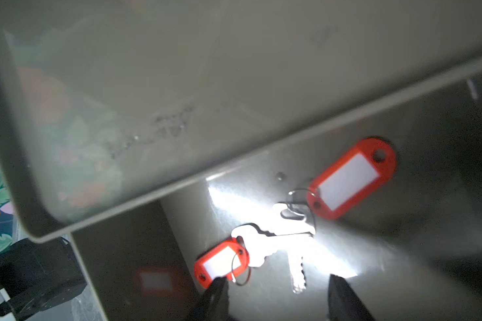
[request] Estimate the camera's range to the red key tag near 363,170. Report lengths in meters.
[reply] 0.11
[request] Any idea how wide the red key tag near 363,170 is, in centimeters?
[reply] 2
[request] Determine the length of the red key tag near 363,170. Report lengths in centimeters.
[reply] 5
